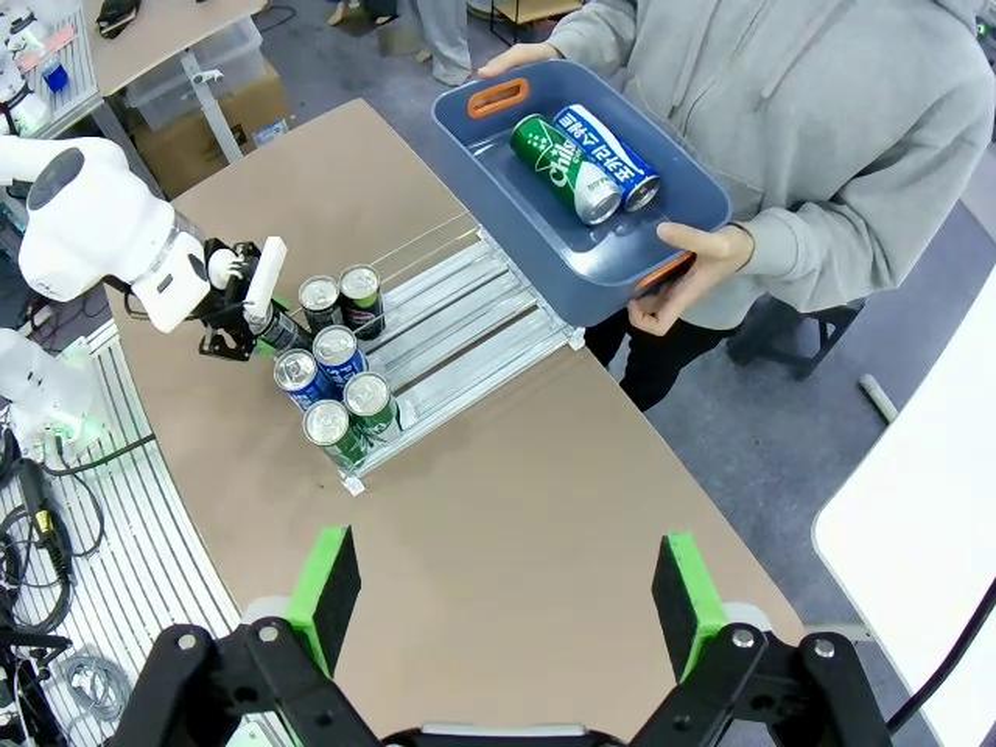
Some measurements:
**After turning the picture upside down, would the dark can near (361, 302) end up nearer the bottom edge than the blue-and-white can near (617, 159)?**
no

**A horizontal line sweeps down the photo from the top edge. Which of the dark can near (361, 302) or the green can near (562, 164) does it touch first?**
the green can

**Splitting the image with a vertical line between the blue-and-white can near (617, 159) and the dark can near (361, 302), is the blue-and-white can near (617, 159) in the left or right part?**
right

**When swapping the green can near (562, 164) and the dark can near (361, 302), which object travels toward the left of the frame: the green can near (562, 164) or the dark can near (361, 302)?**
the green can

